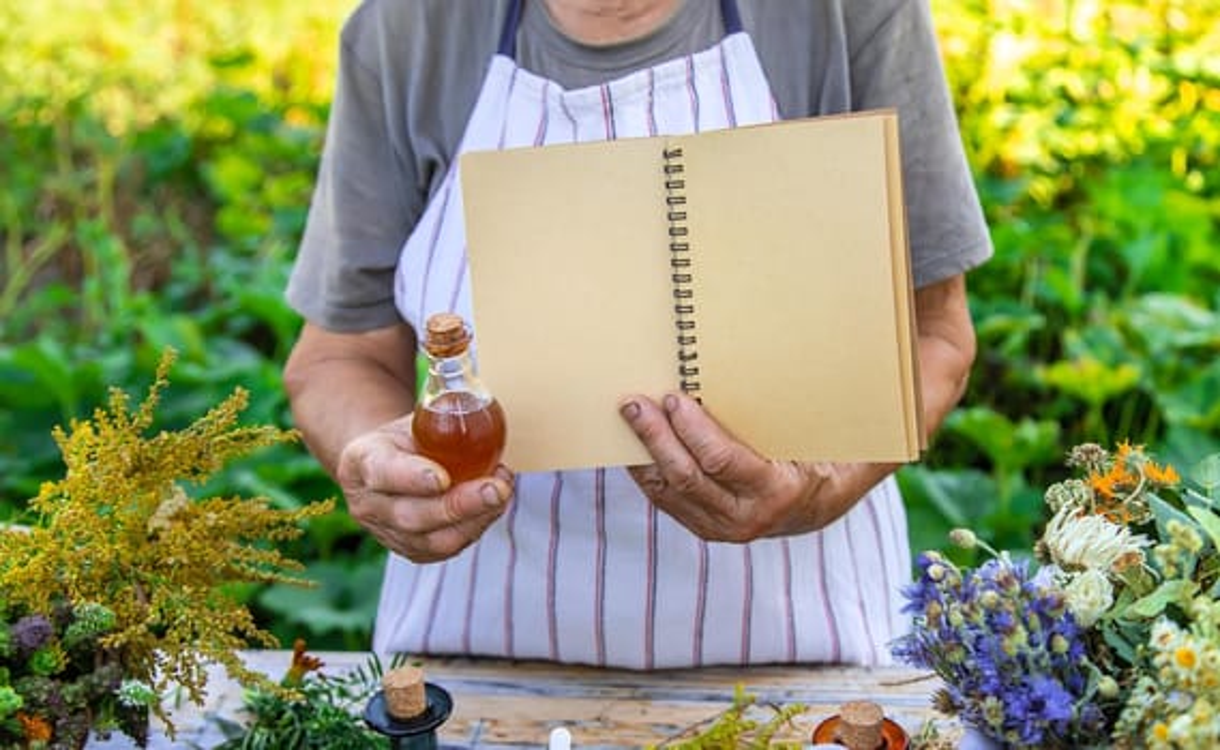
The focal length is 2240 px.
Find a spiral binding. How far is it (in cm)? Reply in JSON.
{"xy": [680, 271], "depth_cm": 144.4}
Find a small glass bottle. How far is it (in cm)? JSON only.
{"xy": [455, 406], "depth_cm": 139.9}
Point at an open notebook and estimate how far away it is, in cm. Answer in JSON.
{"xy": [700, 288], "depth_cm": 144.4}
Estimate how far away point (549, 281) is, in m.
1.46
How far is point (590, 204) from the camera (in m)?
1.44
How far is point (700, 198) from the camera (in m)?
1.43
